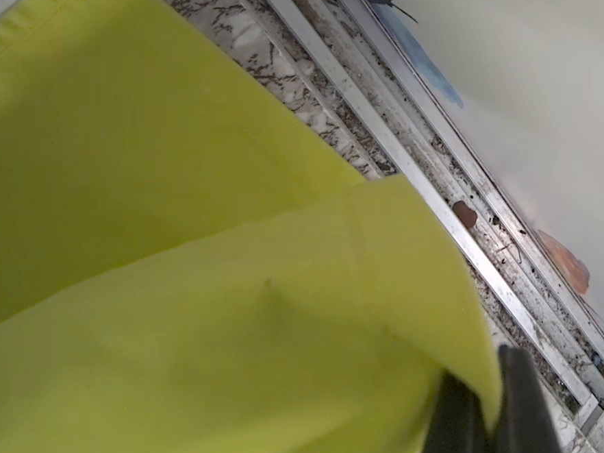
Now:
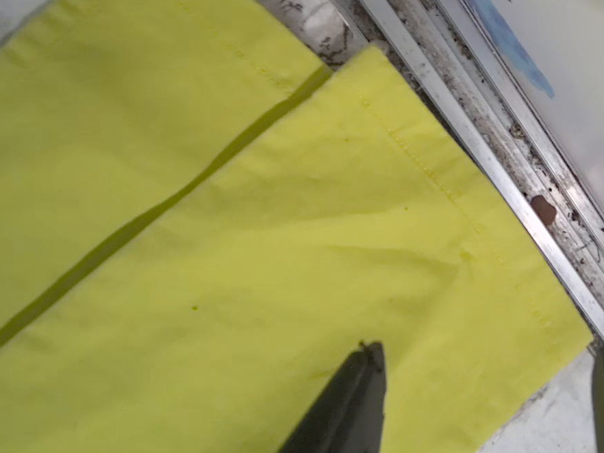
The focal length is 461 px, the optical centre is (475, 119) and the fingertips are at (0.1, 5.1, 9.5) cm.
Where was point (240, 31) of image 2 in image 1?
[171, 46]
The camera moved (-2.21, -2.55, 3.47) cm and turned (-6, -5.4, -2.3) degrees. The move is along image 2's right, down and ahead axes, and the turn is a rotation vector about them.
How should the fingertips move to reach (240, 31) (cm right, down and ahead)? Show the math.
Match in image 1: (171, 46)
Lens distortion: small
Without the rotation = (171, 46) rotated by (6, 5.4, 2.3) degrees = (228, -10)
Parallax in y = -10 − 31 = -41 px
Pixels from centre = -10 − 119 = -129 px
Depth = (focal length × move down − pixels from centre × move ahead) / parallax = (461 × (-2.55) − (-129) × 3.47) / (-41) = (-1175.55 − (-447.63)) / (-41) = -727.92 / (-41) = 17.8 cm
Right of the camera ≈ -9.1 cm
Down from the camera ≈ -3.2 cm
From the fingertips = (right, down, depth) − fingertips = (-9.1, -3.2, 17.8) − (0.1, 5.1, 9.5) = (-9.2, -8.3, 8.3) cm
Between the fingers? no
